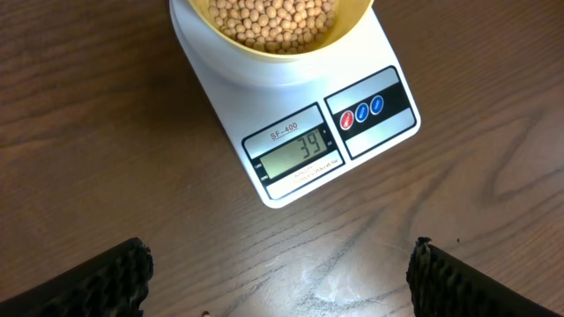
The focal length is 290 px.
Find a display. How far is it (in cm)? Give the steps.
Pixel: (306, 146)
Endpoints: (264, 168), (322, 139)
Size in pixels = √((322 − 264)² + (168 − 139)²) = 65 px
Actual size ≈ 5.2 cm
Depth = focal length × actual size / size in pixels = 290 × 5.2 / 65 = 23.2 cm
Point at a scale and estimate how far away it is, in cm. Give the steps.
Pixel: (314, 114)
Endpoints: (215, 109), (379, 24)
Size in pixels = √((379 − 215)² + (109 − 24)²) = 185 px
Actual size ≈ 15.0 cm
Depth = focal length × actual size / size in pixels = 290 × 15.0 / 185 = 23.5 cm
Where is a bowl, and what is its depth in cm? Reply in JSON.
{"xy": [349, 17], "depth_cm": 18.1}
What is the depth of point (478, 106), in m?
0.27
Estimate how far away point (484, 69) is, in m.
0.27
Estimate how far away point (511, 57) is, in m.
0.28
